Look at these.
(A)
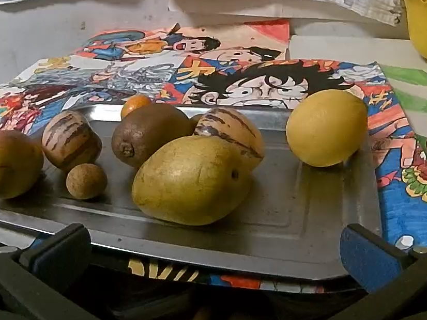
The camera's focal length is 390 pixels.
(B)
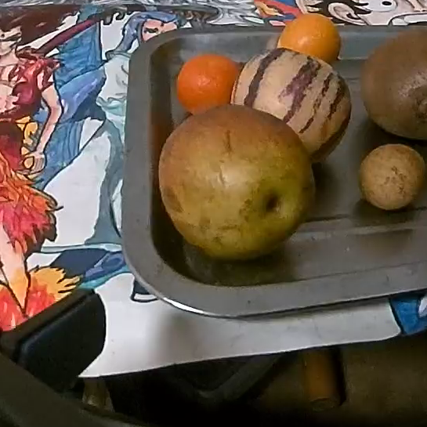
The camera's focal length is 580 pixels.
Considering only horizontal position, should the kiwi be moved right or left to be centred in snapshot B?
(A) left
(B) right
A

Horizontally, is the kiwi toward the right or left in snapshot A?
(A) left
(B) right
A

